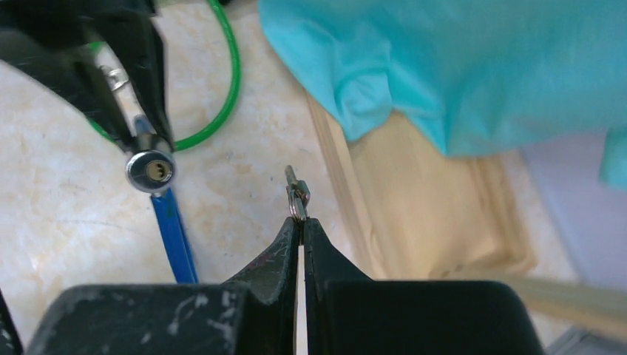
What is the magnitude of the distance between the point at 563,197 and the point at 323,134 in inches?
16.11

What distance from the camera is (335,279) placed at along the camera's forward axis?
0.08 m

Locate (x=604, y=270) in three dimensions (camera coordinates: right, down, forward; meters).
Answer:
(0.456, 0.142, 0.496)

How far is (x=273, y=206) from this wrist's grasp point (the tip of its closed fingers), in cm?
26.7

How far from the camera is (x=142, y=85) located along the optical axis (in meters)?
0.18

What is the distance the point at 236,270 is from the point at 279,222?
7.7 centimetres

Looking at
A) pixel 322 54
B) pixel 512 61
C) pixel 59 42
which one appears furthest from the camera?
pixel 322 54

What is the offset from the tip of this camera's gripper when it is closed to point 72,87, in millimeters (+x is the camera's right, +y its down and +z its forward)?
(-120, -68, 13)

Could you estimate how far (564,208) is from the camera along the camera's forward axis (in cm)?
51.1

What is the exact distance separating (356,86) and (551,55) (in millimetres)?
206

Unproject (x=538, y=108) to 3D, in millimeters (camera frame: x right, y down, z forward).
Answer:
(225, -71, 316)

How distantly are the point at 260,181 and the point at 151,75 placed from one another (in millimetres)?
245

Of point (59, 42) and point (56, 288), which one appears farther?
point (56, 288)

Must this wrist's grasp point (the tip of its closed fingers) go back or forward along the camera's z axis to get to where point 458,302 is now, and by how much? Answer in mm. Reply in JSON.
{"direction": "back", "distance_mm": 116}

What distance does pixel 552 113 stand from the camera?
30.8cm

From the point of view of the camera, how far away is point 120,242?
36.1cm

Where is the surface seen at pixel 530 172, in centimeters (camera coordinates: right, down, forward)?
(36.4, -1.2, 53.1)

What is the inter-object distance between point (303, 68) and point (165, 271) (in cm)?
29.0

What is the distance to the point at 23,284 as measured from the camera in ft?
1.09

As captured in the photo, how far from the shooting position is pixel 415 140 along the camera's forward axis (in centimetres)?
47.4

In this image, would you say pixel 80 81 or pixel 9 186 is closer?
pixel 80 81

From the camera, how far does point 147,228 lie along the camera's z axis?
1.216 feet

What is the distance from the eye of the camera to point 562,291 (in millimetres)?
284

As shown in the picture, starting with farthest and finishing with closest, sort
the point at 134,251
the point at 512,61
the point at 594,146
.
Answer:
the point at 594,146 → the point at 134,251 → the point at 512,61

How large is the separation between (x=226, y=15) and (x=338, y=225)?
0.33m

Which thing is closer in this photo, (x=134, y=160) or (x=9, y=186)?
(x=134, y=160)

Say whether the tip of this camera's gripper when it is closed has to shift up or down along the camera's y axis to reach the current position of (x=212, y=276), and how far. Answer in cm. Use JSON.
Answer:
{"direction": "down", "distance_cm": 9.5}
